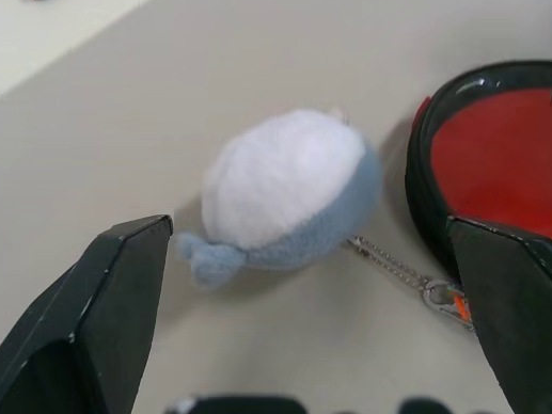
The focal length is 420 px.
Prompt: which one closer to camera, point x=263, y=143 or point x=156, y=291?
Response: Point x=156, y=291

Prompt: What's the depth of point x=439, y=154 in this frame? (in inches) Roughly is fine.
Response: Around 8 inches

Prompt: Camera-wise, point x=435, y=190 or point x=470, y=107, which is closer?
Response: Point x=435, y=190

Prompt: How far does the camera sit from point x=500, y=337? (in inches) Roughly is fine.
Response: Around 3 inches

Prompt: the depth at point x=349, y=258? (in inches) Roughly is fine.
Response: Around 8 inches

Prompt: What is the direct line distance between point x=470, y=107 and point x=263, y=143? (in inches) Roughly is fine.
Response: Around 5 inches

